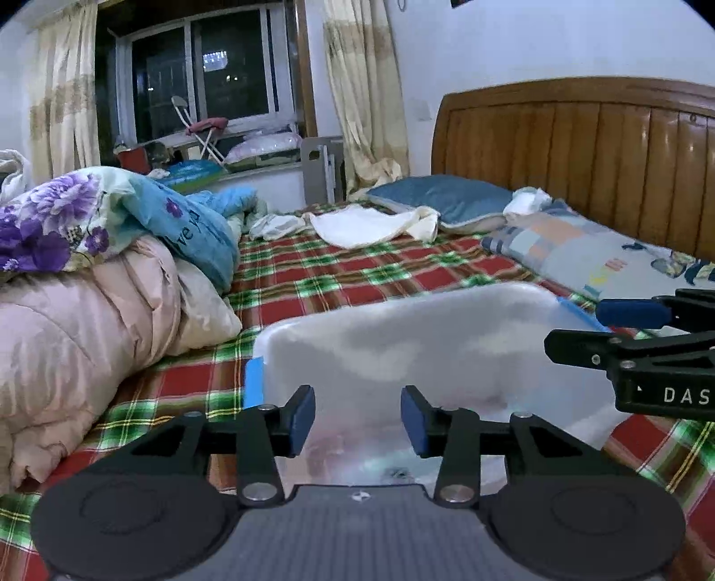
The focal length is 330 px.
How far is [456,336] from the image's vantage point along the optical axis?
29.8 cm

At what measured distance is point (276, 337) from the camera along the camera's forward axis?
24.9 cm

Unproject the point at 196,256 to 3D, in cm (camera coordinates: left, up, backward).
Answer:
(26.5, 10.2, -50.1)

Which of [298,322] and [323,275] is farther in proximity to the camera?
[323,275]

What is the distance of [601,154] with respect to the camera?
66.9 centimetres

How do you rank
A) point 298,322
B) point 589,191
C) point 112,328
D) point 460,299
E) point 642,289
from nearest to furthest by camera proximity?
point 298,322, point 460,299, point 112,328, point 642,289, point 589,191

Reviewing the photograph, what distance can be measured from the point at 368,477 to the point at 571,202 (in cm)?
96.8

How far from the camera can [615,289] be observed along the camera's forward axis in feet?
1.53

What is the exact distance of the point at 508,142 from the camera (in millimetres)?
1008

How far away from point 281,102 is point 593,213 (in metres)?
2.26

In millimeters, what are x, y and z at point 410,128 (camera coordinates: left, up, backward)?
(-325, 1162, -1787)

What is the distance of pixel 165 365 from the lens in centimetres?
45.1

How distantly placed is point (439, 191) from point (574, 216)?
1.524ft

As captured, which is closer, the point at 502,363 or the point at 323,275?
the point at 502,363

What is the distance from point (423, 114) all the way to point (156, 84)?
199.7 cm

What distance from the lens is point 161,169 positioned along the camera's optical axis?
5.340 ft

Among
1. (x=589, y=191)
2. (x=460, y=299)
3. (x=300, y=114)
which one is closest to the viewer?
(x=460, y=299)

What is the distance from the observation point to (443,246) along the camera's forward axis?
81.6 centimetres

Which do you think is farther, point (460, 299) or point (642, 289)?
point (642, 289)

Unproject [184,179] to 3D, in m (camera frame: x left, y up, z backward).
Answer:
(0.948, 0.758, -1.542)

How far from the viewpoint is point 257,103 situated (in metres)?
2.05

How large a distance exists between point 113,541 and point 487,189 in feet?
3.76

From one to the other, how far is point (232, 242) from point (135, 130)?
88.19 inches
